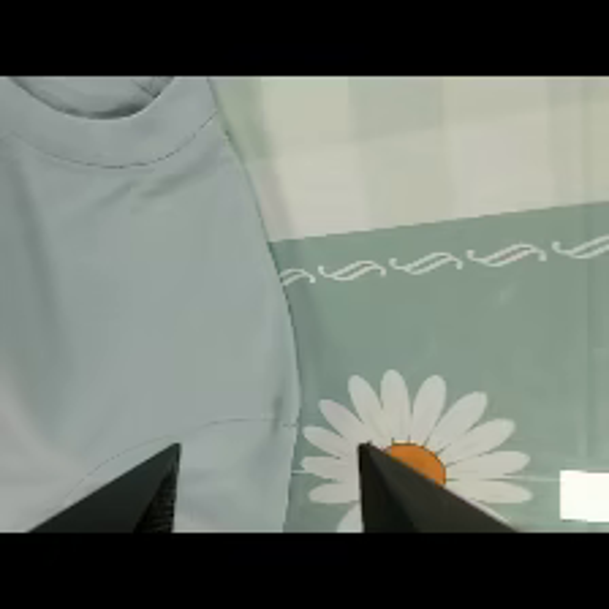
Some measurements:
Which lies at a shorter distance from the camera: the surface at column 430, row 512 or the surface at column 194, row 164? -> The surface at column 430, row 512.
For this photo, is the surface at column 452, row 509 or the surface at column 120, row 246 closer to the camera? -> The surface at column 452, row 509.
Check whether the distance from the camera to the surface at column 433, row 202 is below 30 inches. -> Yes.
